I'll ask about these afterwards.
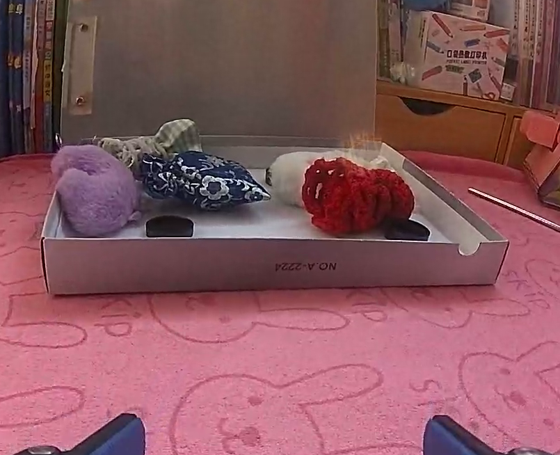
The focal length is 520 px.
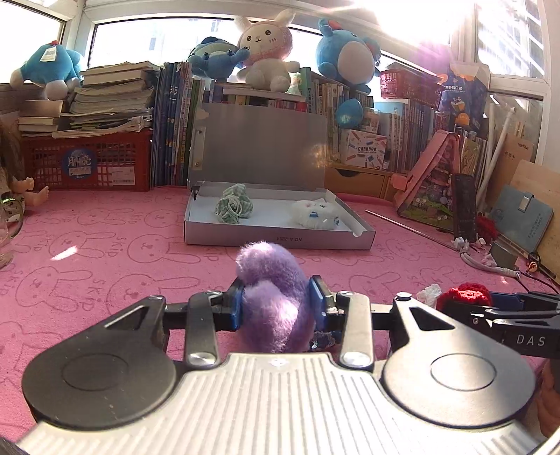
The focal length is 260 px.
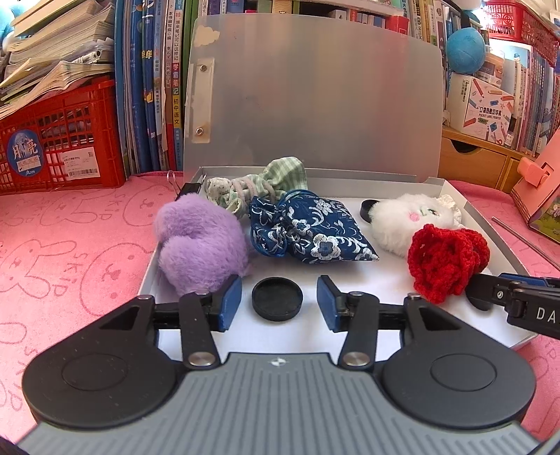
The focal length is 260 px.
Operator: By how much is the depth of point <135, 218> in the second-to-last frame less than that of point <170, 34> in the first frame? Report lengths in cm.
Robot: 8.4 cm.
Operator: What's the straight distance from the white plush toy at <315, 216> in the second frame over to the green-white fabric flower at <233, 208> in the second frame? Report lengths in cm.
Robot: Roughly 13.8 cm.
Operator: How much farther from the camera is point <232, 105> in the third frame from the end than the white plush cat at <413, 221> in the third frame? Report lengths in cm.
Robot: 31.7 cm.
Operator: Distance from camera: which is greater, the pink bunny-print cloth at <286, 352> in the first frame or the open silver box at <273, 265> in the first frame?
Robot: The open silver box.
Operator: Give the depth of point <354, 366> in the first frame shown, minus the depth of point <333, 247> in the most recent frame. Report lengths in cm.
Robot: 6.8 cm.
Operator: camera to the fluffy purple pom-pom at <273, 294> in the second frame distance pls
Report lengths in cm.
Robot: Roughly 12.6 cm.
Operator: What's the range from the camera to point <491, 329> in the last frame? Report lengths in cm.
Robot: Roughly 14.5 cm.
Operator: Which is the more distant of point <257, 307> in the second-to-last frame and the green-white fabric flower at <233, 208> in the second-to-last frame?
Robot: The green-white fabric flower at <233, 208> in the second-to-last frame.
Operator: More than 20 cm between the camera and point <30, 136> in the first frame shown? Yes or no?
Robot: Yes.
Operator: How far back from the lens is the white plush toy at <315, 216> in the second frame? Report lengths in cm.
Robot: Roughly 44.2 cm.
